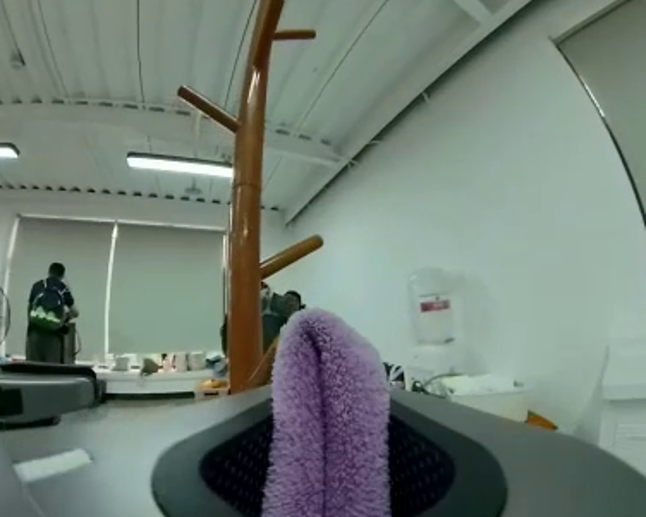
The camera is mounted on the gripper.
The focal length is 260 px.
| measured depth of pixel <365, 253> | 8.1 feet. |
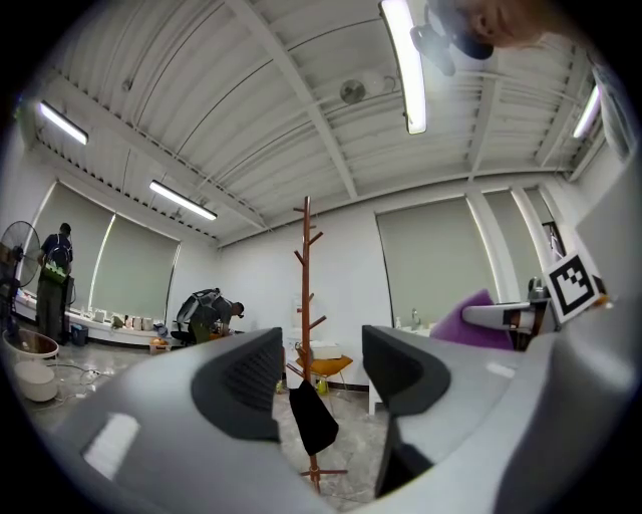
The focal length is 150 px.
| measured depth of pixel <355, 240> | 7.2 feet. |
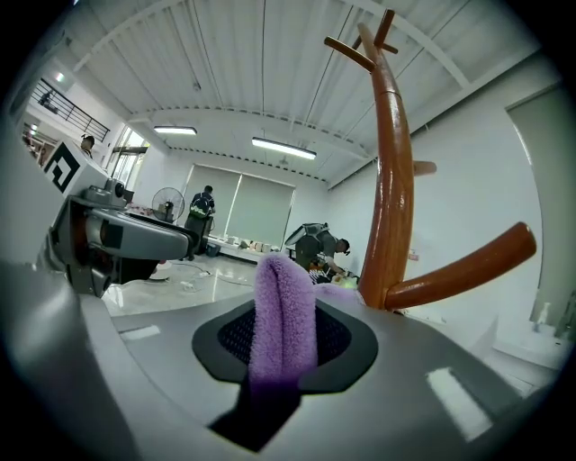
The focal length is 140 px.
| measured depth of pixel <268, 158> | 10.9 feet. |
